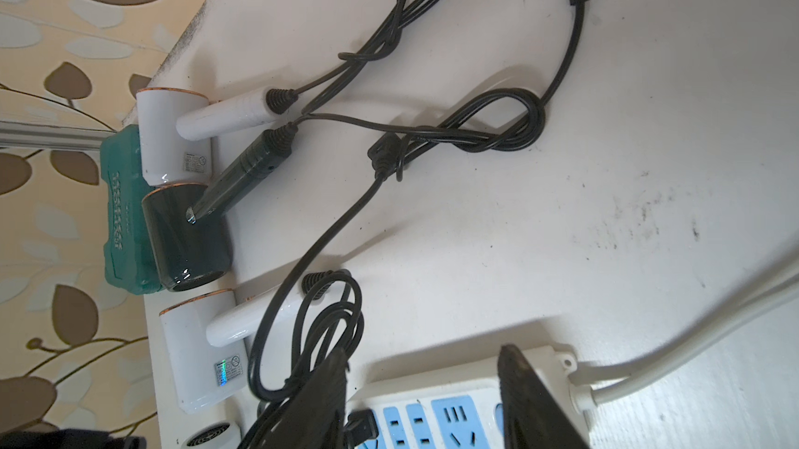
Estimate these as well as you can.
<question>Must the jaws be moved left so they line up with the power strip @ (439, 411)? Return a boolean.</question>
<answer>false</answer>
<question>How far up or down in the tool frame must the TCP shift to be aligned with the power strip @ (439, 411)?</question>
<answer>down 12.8 centimeters</answer>
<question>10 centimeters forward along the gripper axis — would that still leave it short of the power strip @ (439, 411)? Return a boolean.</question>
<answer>false</answer>
